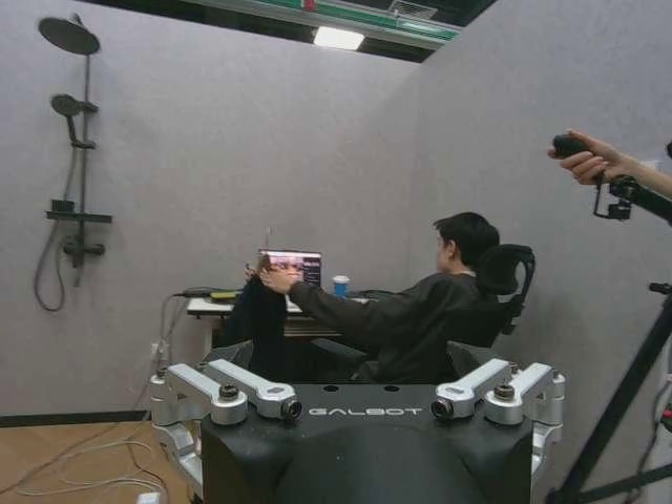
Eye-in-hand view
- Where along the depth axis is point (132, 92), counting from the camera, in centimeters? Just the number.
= 180.9
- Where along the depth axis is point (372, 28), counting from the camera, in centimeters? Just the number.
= 368.7
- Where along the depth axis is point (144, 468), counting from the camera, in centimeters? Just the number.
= 156.2
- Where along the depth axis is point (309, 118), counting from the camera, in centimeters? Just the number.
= 209.3
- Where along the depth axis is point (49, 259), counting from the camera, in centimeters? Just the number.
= 175.3
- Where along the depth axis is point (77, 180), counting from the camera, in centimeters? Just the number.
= 176.3
